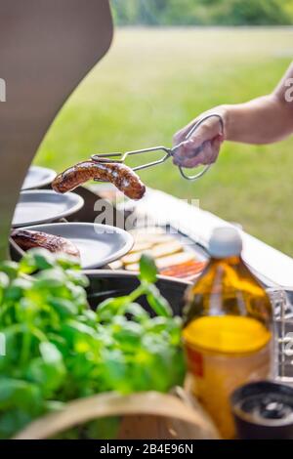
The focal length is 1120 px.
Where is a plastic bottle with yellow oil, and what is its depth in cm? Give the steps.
Location: (226, 328)
Edges: (224, 438), (230, 229)
Size in pixels = √((230 − 224)² + (438 − 229)²) = 209 px
Real size ≈ 23.6 cm
Distance from the camera = focal length × real size ÷ size in pixels = 1120 × 23.6 ÷ 209 = 126.5 cm
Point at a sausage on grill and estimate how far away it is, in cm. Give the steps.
Location: (103, 175)
Edges: (58, 175), (142, 182)
Size in pixels = √((142 − 58)² + (182 − 175)²) = 84 px
Real size ≈ 13.9 cm
Distance from the camera = focal length × real size ÷ size in pixels = 1120 × 13.9 ÷ 84 = 185.3 cm
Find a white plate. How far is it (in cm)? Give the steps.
Location: (92, 241)
Edges: (25, 227), (129, 250)
Size in pixels = √((129 − 25)² + (250 − 227)²) = 107 px
Real size ≈ 17.3 cm
Distance from the camera = focal length × real size ÷ size in pixels = 1120 × 17.3 ÷ 107 = 181.1 cm
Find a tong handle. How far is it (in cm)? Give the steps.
Location: (200, 147)
Edges: (188, 179), (210, 113)
Size in pixels = √((210 − 188)² + (179 − 113)²) = 70 px
Real size ≈ 12.2 cm
Distance from the camera = focal length × real size ÷ size in pixels = 1120 × 12.2 ÷ 70 = 195.2 cm
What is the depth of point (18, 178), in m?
1.450
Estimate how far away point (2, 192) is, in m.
1.448
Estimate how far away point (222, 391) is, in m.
1.247
